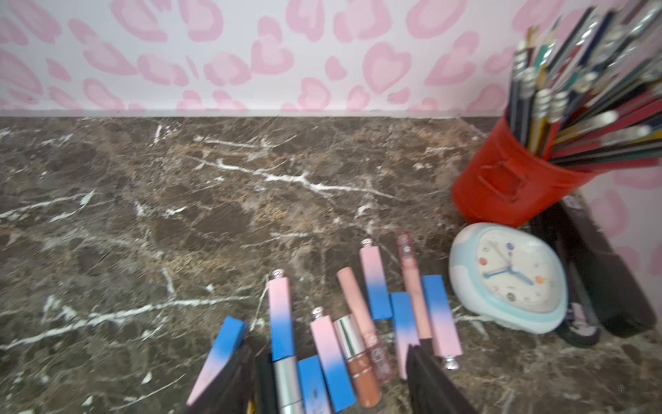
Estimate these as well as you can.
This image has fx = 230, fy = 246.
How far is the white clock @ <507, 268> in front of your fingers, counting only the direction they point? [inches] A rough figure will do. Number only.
5

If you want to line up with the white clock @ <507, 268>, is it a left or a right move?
right

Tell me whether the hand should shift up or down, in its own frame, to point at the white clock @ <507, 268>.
down

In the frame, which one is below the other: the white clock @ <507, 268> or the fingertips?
the fingertips

